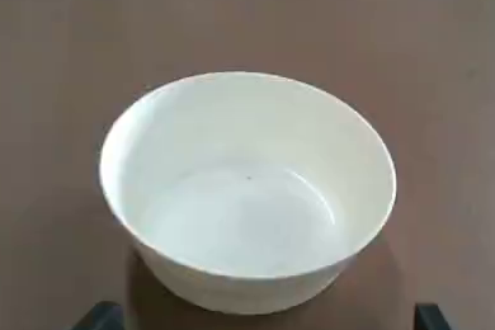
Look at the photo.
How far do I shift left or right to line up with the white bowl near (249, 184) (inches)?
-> 0.7 in left.
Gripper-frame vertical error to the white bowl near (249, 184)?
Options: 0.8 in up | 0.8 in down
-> 0.8 in up
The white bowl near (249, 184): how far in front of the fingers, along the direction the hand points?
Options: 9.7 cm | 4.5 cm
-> 9.7 cm
